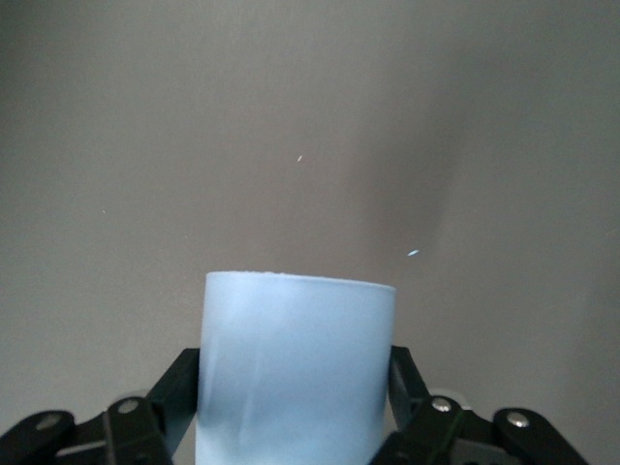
Looking at this photo, what's the depth of the point at column 262, row 46? Answer: 14.8 inches
Looking at this photo, is the point at column 378, row 123 or the point at column 392, row 422 farther from where the picture was taken? Answer: the point at column 378, row 123
dist the point at column 238, row 94 to the point at column 231, row 237? Answer: 5.8 inches
Find the depth of the point at column 231, row 237. Answer: 15.3 inches
What's the z-distance of the point at column 375, row 190 from the camera? Answer: 15.4 inches
Can you tell if the point at column 197, row 25 is more than 20 inches away from the camera? Answer: no
How far into the scene is the point at column 238, row 94, counting from the camera? Answer: 14.9 inches
